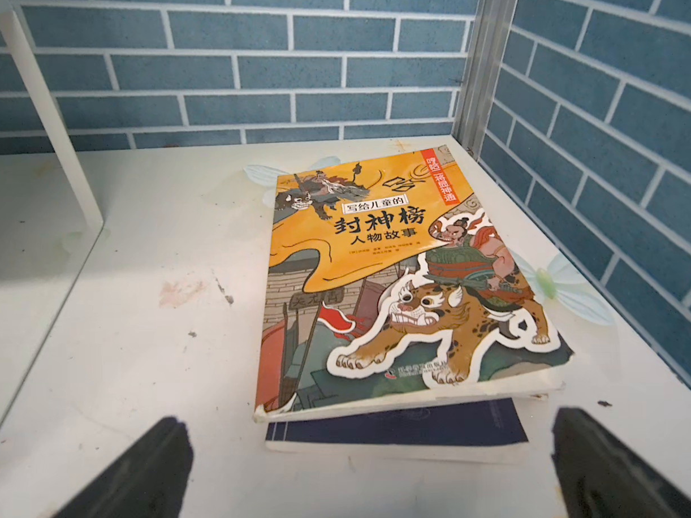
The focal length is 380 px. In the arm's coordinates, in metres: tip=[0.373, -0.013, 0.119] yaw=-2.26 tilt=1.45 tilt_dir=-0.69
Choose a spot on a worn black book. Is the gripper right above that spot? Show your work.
Worn black book: pixel (471, 431)
Going straight down, the gripper lands: below the image
Offset right in the image ≈ 0.064 m
Offset up in the image ≈ 0.058 m
Image right, in the arm's axes = (cos(yaw), sin(yaw)) = (cos(-2.26), sin(-2.26)) = (-0.636, -0.772)
Image up, in the arm's axes = (-sin(yaw), cos(yaw)) = (0.772, -0.636)
Move = offset right · image right + offset up · image up = 0.064 · (-0.636, -0.772) + 0.058 · (0.772, -0.636) = (0.004, -0.086) m
Target = tip + move = (0.373, -0.013) + (0.004, -0.086) = (0.377, -0.099) m
Distance to move = √(0.004² + (-0.086)²) = 0.086 m
Lined up (within 0.02 m)? 0.086 ≥ 0.02, so no
